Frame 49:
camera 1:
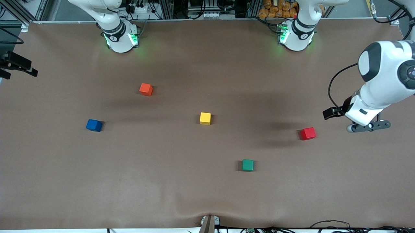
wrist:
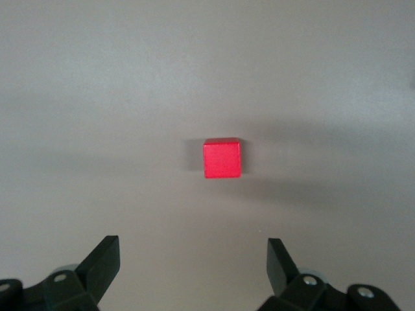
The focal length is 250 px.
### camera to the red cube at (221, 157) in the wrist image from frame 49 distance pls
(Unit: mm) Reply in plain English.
From the lens, the red cube at (221, 157) in the wrist image from frame 49 is about 342 mm away.

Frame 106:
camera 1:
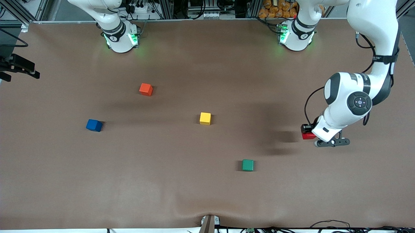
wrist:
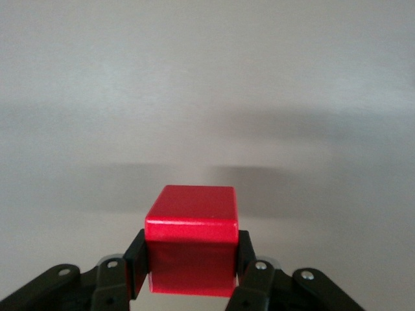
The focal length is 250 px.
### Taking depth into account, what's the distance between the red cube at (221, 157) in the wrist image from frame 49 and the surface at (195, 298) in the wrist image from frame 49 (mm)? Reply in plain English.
The red cube at (221, 157) in the wrist image from frame 49 and the surface at (195, 298) in the wrist image from frame 49 sit about 279 mm from each other.

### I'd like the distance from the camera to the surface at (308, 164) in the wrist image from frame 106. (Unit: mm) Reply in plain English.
The scene depth at the surface at (308, 164) in the wrist image from frame 106 is 272 mm.

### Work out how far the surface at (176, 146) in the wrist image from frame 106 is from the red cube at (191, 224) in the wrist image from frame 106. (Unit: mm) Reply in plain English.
As the crow flies, the surface at (176, 146) in the wrist image from frame 106 to the red cube at (191, 224) in the wrist image from frame 106 is 153 mm.

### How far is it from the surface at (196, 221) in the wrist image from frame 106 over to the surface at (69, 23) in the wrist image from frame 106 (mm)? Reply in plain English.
The direct distance between the surface at (196, 221) in the wrist image from frame 106 and the surface at (69, 23) in the wrist image from frame 106 works out to 251 mm.

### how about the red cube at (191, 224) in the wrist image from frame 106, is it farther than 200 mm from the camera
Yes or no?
no

